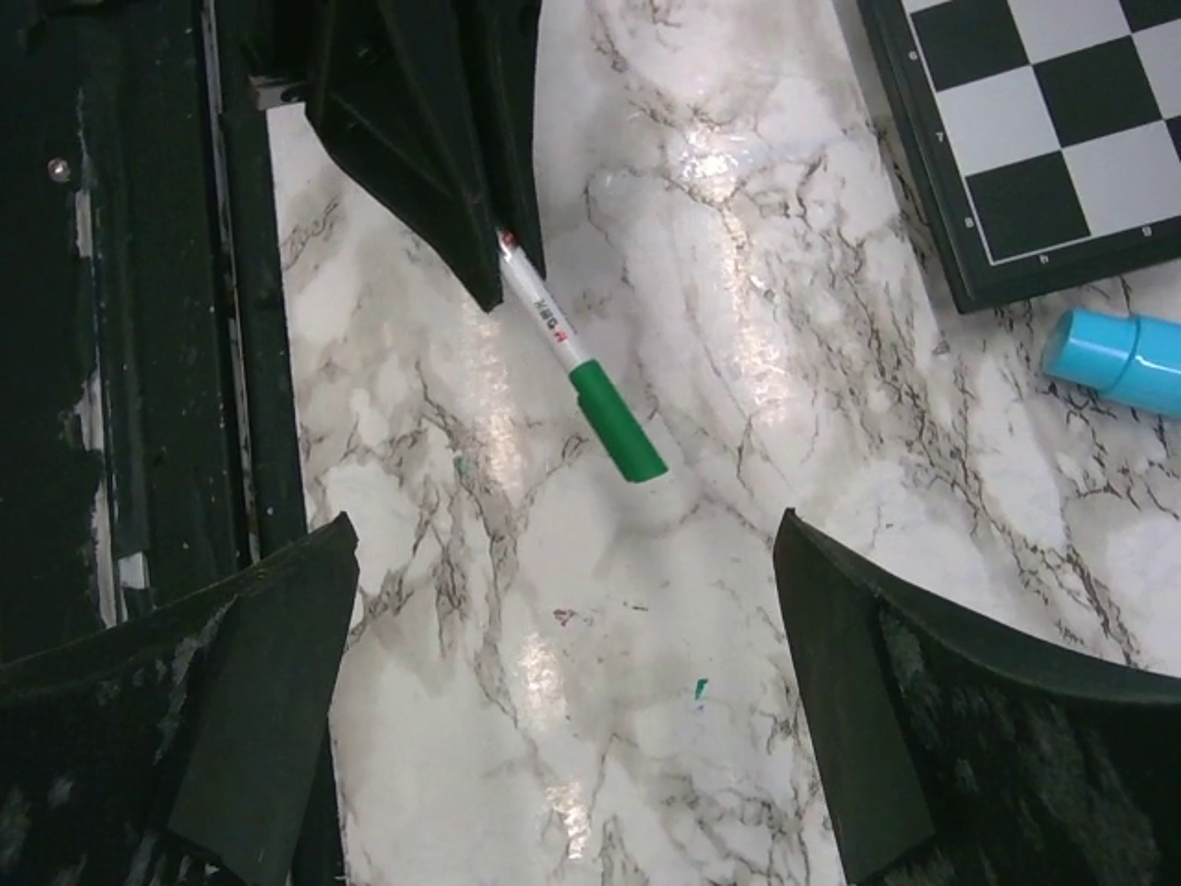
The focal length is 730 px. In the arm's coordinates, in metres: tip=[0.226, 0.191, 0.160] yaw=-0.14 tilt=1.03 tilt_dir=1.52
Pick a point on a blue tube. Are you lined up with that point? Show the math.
Blue tube: at (1126, 359)
Going straight down, the gripper lands at: (635, 549)
Offset right in the image ≈ 0.174 m
Offset up in the image ≈ 0.062 m
Image right, in the arm's axes = (cos(yaw), sin(yaw)) = (cos(-0.14), sin(-0.14)) = (0.990, -0.140)
Image up, in the arm's axes = (-sin(yaw), cos(yaw)) = (0.140, 0.990)
Move = offset right × image right + offset up × image up = 0.174 × (0.990, -0.140) + 0.062 × (0.140, 0.990) = (0.181, 0.037) m
Goal = tip + move = (0.226, 0.191) + (0.181, 0.037) = (0.407, 0.228) m
Length of the move = √(0.181² + 0.037²) = 0.185 m
Lined up (within 0.02 m)? 0.185 ≥ 0.02, so no
